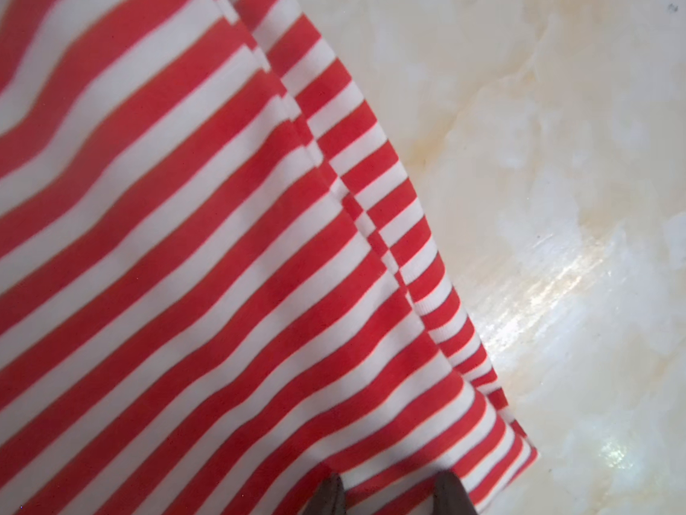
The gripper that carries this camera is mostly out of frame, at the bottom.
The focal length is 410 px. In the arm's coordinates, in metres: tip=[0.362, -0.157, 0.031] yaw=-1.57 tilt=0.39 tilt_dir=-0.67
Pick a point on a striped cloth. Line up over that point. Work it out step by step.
Striped cloth: pixel (132, 313)
Spot straight below the gripper: (382, 509)
Offset right in the image ≈ -0.049 m
Offset up in the image ≈ 0.047 m
Image right, in the arm's axes = (cos(yaw), sin(yaw)) = (cos(-1.57), sin(-1.57)) = (0.001, -1.000)
Image up, in the arm's axes = (-sin(yaw), cos(yaw)) = (1.000, 0.001)
Move = offset right × image right + offset up × image up = -0.049 × (0.001, -1.000) + 0.047 × (1.000, 0.001) = (0.047, 0.049) m
Goal = tip + move = (0.362, -0.157) + (0.047, 0.049) = (0.409, -0.108) m
Distance to move = √(0.047² + 0.049²) = 0.068 m
Lined up already (within 0.02 m)? 0.068 ≥ 0.02, so no
